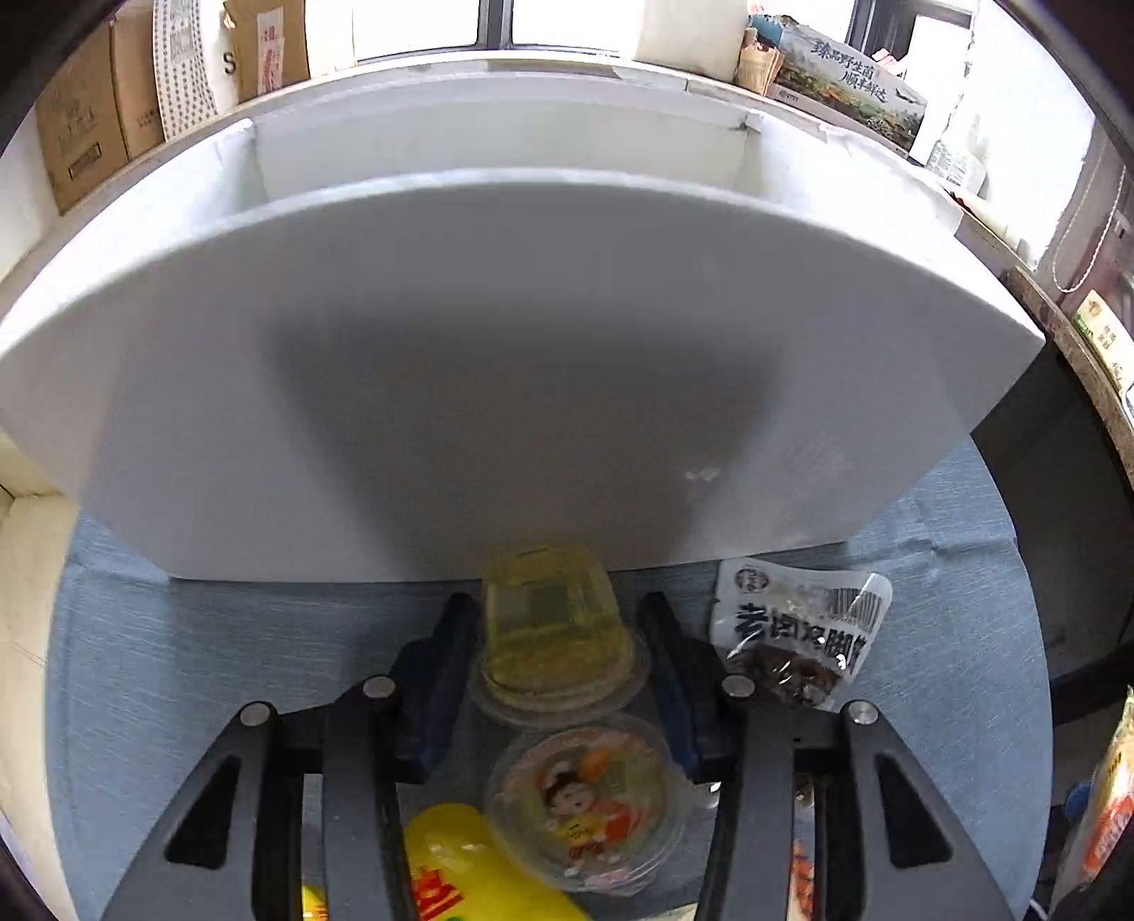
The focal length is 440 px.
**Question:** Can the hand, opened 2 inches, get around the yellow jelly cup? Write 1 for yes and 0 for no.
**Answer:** 1

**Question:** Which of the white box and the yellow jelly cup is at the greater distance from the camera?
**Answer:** The yellow jelly cup

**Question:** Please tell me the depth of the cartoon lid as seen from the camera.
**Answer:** Approx. 3 inches

